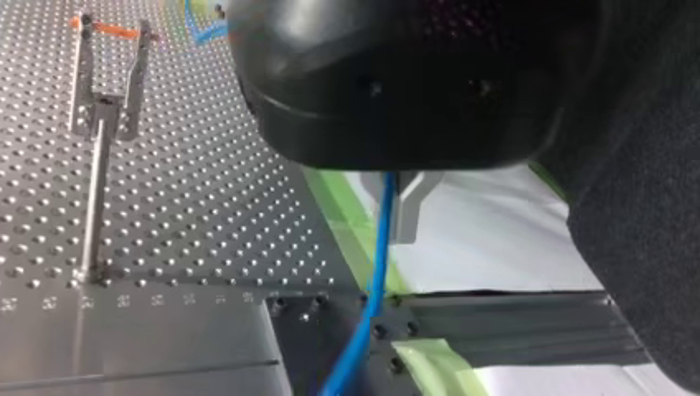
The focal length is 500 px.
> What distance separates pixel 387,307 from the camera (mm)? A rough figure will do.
About 398 mm.
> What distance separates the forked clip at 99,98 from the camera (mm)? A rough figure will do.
About 254 mm.
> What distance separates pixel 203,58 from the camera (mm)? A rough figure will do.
About 661 mm.
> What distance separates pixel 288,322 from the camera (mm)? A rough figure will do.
About 344 mm.
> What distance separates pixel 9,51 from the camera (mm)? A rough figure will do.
About 499 mm.
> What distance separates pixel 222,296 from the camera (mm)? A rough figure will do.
About 346 mm.
